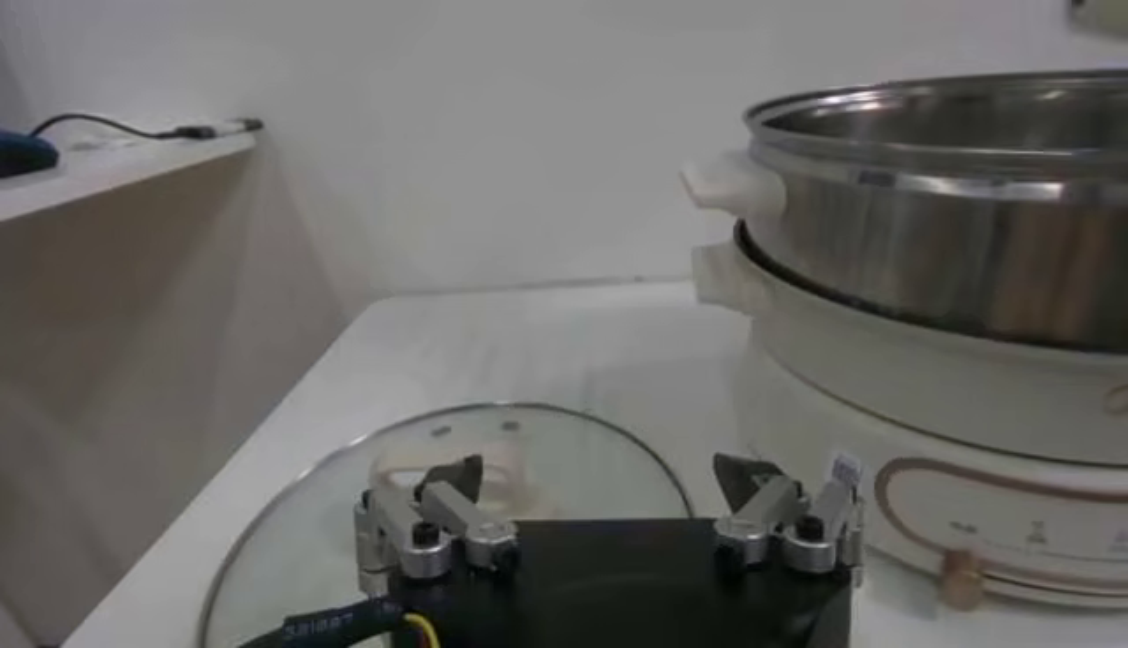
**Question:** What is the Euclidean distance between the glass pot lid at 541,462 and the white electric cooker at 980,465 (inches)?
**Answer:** 10.1 in

